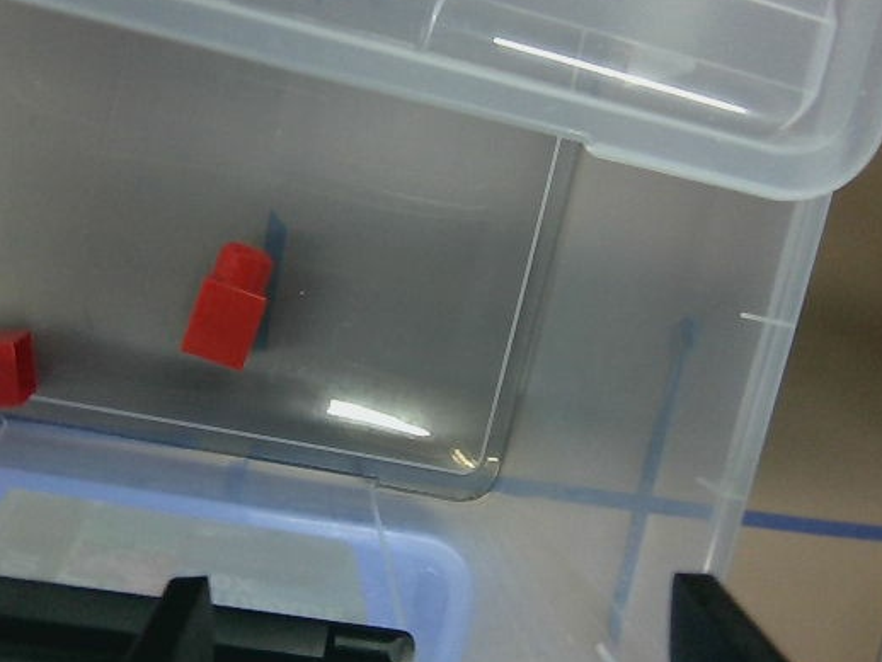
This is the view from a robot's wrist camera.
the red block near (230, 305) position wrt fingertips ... left by 8 centimetres / up by 4 centimetres / forward by 21 centimetres
